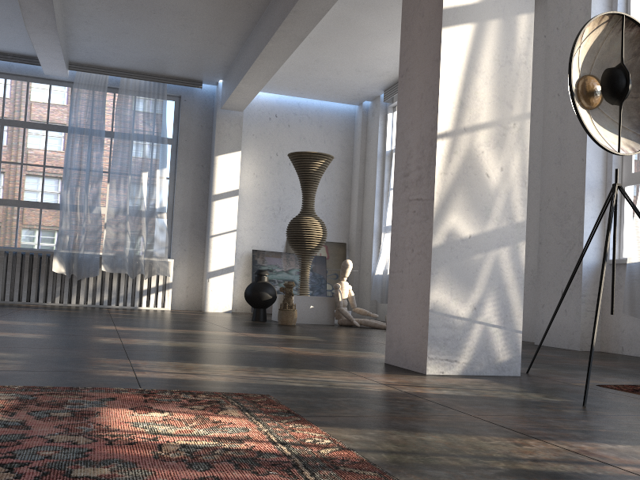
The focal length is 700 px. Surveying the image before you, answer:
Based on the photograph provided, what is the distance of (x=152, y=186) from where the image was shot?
1186cm

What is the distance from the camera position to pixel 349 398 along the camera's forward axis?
2.71m

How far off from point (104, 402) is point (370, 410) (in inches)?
35.7

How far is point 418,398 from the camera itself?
2836 millimetres

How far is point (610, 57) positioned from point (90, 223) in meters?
9.30

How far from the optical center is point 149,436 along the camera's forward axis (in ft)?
5.84

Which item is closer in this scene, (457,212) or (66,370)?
(66,370)

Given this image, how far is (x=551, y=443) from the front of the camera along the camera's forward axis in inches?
80.4

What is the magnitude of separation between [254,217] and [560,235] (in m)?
6.74

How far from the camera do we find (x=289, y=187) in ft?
42.2

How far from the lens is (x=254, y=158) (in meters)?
12.7

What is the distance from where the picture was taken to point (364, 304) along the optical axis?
12.4m

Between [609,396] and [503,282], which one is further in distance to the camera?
[503,282]

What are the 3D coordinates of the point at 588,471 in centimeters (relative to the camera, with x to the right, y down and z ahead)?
(66, 57, 171)

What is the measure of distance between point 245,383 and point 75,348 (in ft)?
5.45

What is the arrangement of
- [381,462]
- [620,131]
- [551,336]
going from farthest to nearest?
1. [551,336]
2. [620,131]
3. [381,462]

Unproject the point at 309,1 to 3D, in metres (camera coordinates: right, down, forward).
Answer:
(-0.11, -2.51, 7.43)

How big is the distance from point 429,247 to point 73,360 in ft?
6.42

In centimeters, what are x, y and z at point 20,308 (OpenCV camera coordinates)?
(-408, 93, 951)

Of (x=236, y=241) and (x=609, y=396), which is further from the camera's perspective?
(x=236, y=241)

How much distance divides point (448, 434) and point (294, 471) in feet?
2.34

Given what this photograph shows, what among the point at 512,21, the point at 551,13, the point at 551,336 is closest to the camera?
the point at 512,21

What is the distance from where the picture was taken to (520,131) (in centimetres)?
401
